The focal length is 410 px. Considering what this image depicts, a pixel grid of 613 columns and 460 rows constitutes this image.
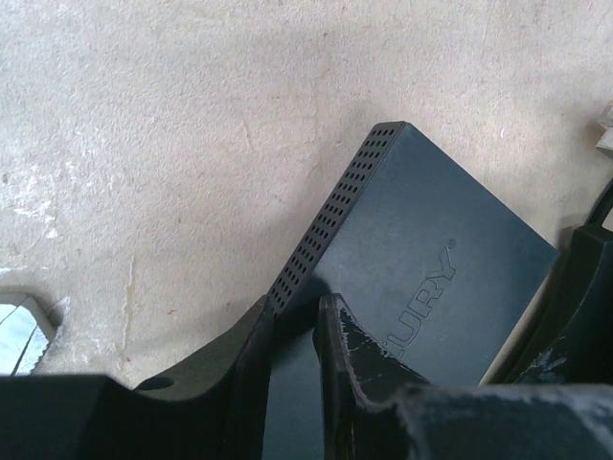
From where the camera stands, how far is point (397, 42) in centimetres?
16.4

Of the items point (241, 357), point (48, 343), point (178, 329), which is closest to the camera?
point (241, 357)

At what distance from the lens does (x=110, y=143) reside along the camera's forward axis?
0.465ft

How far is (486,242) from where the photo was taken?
0.162 m

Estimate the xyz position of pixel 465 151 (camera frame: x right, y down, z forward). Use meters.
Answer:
(0.073, -0.036, 0.185)

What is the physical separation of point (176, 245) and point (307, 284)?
0.052m

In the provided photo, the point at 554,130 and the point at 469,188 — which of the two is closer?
the point at 469,188

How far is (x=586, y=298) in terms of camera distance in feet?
0.610

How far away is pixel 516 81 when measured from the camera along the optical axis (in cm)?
18.5

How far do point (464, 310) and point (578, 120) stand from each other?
0.394 feet

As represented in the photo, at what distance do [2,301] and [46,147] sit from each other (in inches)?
2.00

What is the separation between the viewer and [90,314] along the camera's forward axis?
151 mm

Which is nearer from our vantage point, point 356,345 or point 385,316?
point 356,345

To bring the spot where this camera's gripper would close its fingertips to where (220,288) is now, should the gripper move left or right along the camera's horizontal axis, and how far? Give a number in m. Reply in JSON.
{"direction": "left", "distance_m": 0.033}

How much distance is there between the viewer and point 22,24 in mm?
128

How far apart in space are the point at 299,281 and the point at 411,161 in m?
0.059

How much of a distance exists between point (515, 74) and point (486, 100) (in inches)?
0.78

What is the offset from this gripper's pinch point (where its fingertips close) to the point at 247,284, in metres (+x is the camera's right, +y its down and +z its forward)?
(-0.023, -0.004, 0.018)

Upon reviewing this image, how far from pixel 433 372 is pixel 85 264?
140mm

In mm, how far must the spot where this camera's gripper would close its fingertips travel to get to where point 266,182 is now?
48

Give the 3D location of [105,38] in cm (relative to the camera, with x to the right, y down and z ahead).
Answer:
(-6.5, -6.2, 13.5)

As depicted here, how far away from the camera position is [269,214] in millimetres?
163

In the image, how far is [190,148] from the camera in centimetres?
15.0

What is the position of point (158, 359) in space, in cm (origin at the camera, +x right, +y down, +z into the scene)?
(-5.8, 5.1, 16.2)

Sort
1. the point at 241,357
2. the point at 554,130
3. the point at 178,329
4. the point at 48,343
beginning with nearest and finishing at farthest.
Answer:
the point at 241,357 < the point at 48,343 < the point at 178,329 < the point at 554,130

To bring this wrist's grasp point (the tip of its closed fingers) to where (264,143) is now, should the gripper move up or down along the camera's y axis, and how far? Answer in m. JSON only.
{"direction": "up", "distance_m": 0.058}

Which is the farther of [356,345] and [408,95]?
[408,95]
